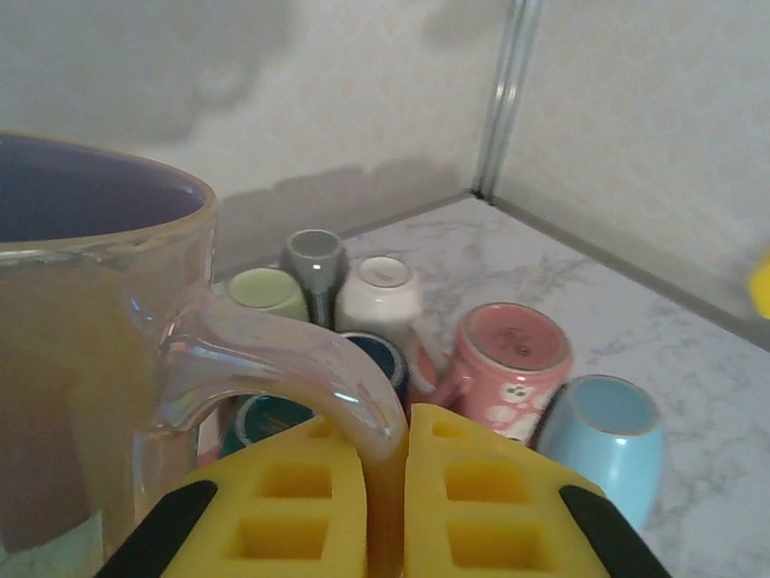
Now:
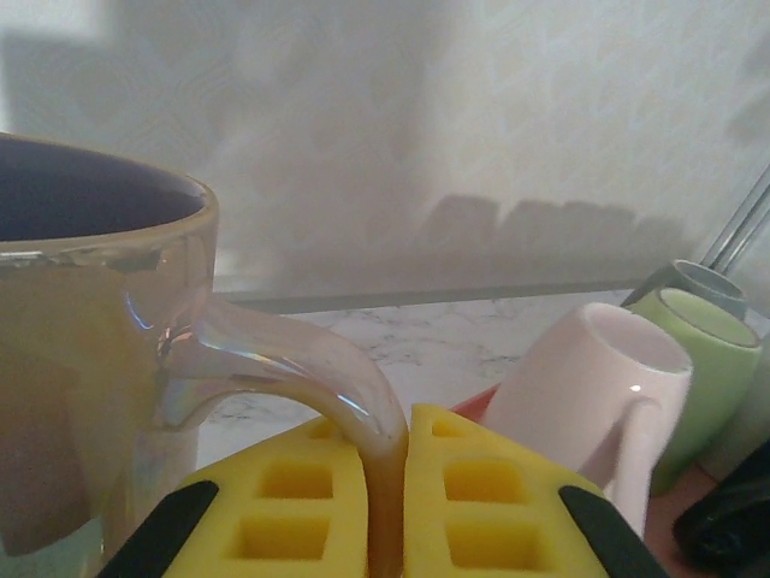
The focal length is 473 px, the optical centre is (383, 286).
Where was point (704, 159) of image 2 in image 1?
[408, 106]
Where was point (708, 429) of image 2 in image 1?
hidden
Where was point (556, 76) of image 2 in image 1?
[187, 107]
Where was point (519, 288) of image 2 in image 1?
[265, 259]
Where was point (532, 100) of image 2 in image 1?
[176, 131]
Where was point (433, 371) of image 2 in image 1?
hidden
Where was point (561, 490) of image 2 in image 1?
on the gripper
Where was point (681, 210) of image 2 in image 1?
[414, 148]
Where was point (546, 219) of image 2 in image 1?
[262, 202]
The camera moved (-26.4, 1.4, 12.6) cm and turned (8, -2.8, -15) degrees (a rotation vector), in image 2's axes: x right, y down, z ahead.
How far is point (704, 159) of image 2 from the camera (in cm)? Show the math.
In image 1: (408, 106)
Lens distortion: small
Without the rotation = (408, 106) rotated by (-8, 2.8, 15) degrees = (465, 192)
Disparity in x = 465 - 704 = -239 px
Pixels from centre = 465 - 383 = 82 px
Depth = (focal length · move right - pixels from centre · move ahead) / disparity = (473 · (-26.4) - 82 · 12.6) / (-239) = (-12487.2 - 1033.2) / (-239) = -13520.4 / (-239) = 56.6 cm
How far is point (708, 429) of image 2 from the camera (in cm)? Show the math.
In image 1: hidden, so can't triangulate
Estimated depth ≈ 25.6 cm
